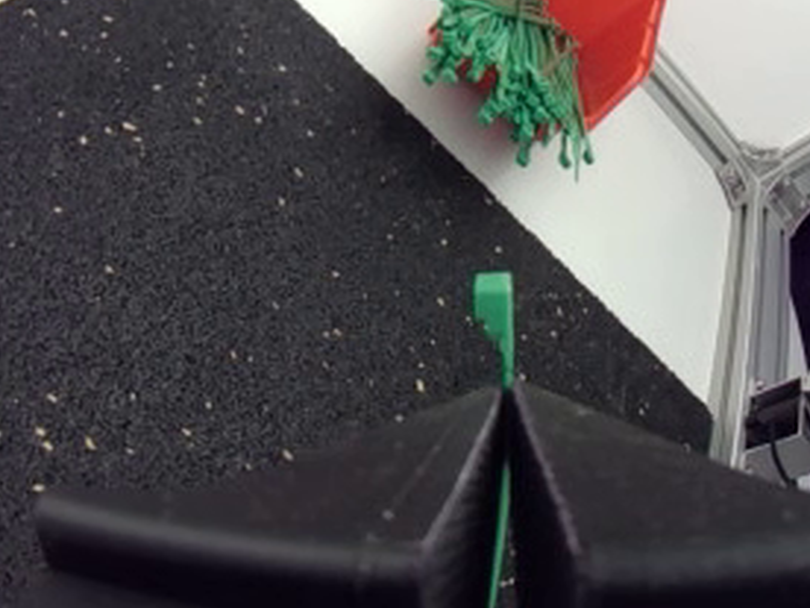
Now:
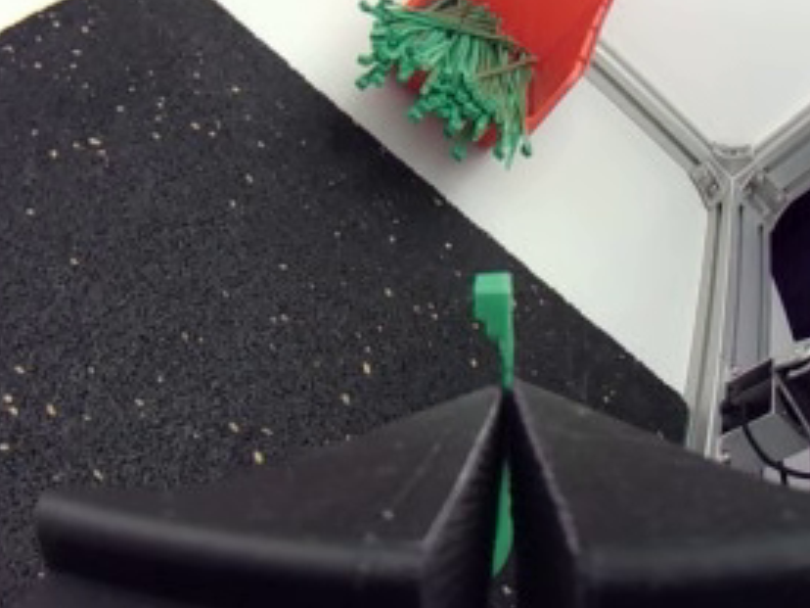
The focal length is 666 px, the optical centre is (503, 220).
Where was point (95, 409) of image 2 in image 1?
[139, 441]
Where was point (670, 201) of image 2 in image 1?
[695, 197]
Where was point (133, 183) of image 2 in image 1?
[173, 176]
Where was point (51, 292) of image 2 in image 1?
[84, 306]
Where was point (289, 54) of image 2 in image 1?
[337, 30]
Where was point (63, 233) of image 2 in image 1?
[95, 236]
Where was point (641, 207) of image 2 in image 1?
[672, 206]
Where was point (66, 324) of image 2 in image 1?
[102, 343]
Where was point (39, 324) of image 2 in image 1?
[72, 344]
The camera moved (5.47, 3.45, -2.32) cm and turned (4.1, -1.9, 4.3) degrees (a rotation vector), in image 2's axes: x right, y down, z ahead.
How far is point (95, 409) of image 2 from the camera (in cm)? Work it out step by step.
In image 1: (139, 441)
Lens distortion: too large to triangulate
Depth by eye ≈ 27.0 cm
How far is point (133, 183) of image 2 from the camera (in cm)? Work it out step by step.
In image 1: (173, 176)
Lens distortion: too large to triangulate
Depth by eye ≈ 34.8 cm
